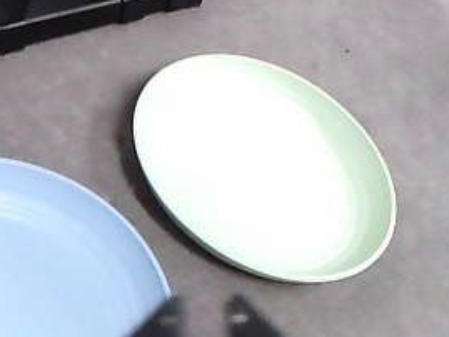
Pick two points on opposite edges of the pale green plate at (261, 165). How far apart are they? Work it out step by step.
Real size ≈ 20.1 cm
Edge pixels: (154, 75), (372, 261)
Apparent size = √((372 − 154)² + (261 − 75)²) = 287 px
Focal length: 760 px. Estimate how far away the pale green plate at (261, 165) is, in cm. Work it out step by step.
Distance = focal length × real size ÷ apparent size = 760 × 20.1 ÷ 287 = 53.2 cm
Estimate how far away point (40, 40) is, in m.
0.549
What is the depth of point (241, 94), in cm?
58.7
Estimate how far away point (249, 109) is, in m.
0.586
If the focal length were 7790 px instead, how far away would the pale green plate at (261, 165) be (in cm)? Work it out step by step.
Distance = focal length × real size ÷ apparent size = 7790 × 20.1 ÷ 287 = 545.6 cm
